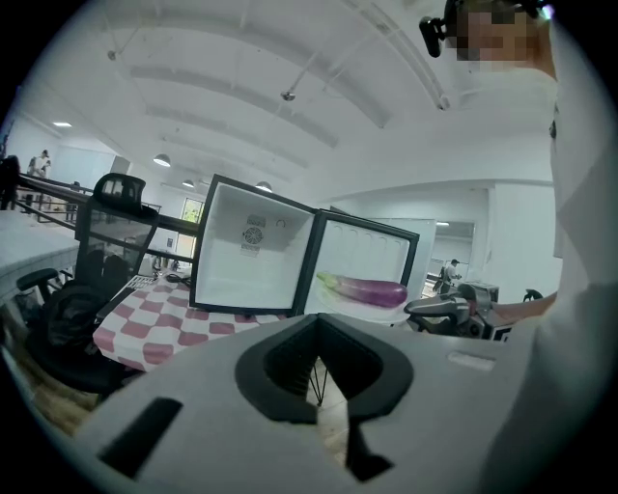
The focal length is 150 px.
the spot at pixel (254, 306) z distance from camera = 21 inches
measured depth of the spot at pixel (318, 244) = 23 inches
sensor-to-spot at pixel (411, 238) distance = 20 inches
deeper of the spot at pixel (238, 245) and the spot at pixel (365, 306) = the spot at pixel (238, 245)
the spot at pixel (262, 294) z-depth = 26 inches
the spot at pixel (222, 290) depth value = 22 inches
